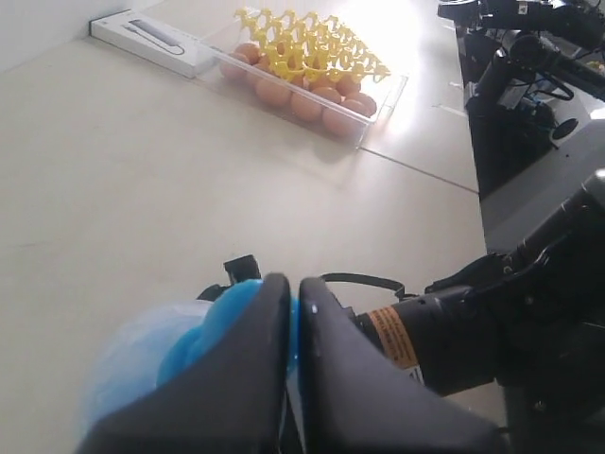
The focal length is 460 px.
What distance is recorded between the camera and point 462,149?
30.85 inches

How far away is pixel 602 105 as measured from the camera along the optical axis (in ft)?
3.559

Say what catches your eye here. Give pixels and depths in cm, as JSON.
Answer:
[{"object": "white box", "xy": [151, 40], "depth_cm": 72.8}]

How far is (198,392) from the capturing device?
0.066m

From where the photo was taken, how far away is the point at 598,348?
0.276 metres

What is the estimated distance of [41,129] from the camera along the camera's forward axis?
0.533 meters

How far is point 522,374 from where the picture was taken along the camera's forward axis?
288 millimetres

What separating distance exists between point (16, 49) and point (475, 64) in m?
1.121

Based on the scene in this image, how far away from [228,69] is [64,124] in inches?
10.58

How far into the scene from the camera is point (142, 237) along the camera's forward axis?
0.457 m

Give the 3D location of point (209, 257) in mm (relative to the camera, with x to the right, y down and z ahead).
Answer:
(-90, 51, 460)

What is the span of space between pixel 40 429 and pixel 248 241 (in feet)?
0.792

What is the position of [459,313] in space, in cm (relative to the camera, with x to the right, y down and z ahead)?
(9.5, 6.4, 28.0)

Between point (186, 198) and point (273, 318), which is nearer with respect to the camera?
point (273, 318)

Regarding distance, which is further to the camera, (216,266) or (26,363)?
(216,266)

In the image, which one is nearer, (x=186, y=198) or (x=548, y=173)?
(x=186, y=198)

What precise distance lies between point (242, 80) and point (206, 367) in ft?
2.287

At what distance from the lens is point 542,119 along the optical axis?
1.208 m
